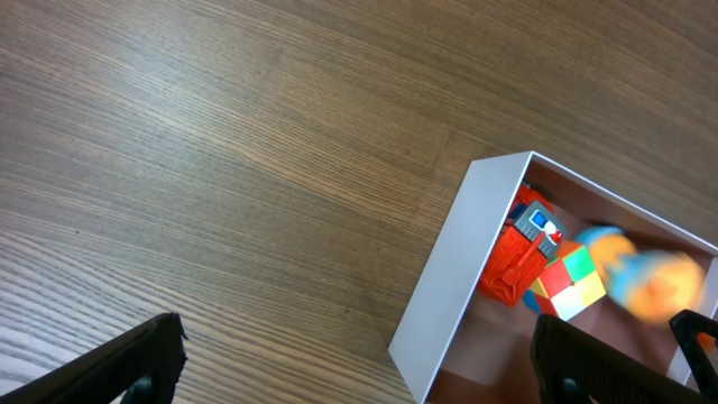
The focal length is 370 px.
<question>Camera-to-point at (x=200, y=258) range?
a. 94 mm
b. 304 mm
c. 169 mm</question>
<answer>b.</answer>
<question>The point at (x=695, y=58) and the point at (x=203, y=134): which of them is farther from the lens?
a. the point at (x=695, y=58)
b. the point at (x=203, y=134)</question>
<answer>a.</answer>
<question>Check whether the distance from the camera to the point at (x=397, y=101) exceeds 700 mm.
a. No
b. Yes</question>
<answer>a.</answer>
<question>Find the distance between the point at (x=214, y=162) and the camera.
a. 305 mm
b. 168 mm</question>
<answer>a.</answer>
